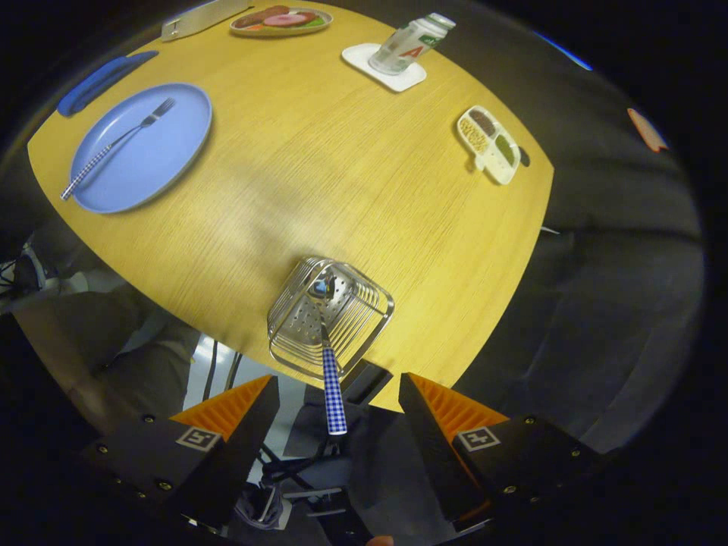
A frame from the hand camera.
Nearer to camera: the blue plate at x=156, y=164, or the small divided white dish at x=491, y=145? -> the blue plate
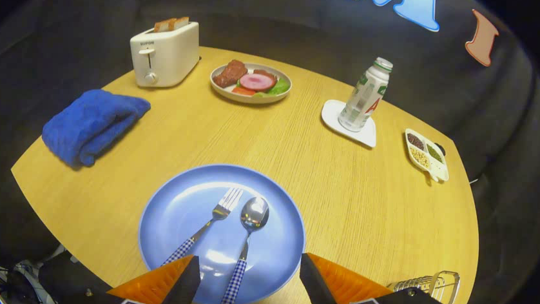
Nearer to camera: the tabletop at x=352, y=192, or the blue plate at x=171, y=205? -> the blue plate
